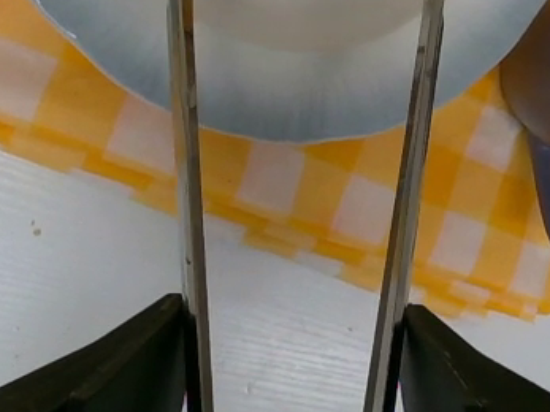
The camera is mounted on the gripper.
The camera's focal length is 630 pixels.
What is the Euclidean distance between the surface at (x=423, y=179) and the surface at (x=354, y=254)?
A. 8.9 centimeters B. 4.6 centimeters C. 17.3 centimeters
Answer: B
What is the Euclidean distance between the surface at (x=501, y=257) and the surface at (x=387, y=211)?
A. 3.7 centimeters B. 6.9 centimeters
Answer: B
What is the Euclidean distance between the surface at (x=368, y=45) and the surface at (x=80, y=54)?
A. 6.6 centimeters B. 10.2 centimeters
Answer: B
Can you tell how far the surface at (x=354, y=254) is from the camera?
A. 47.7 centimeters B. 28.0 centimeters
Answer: B
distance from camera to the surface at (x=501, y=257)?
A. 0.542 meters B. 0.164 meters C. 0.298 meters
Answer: C
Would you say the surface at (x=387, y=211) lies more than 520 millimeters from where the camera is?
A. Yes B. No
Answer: B
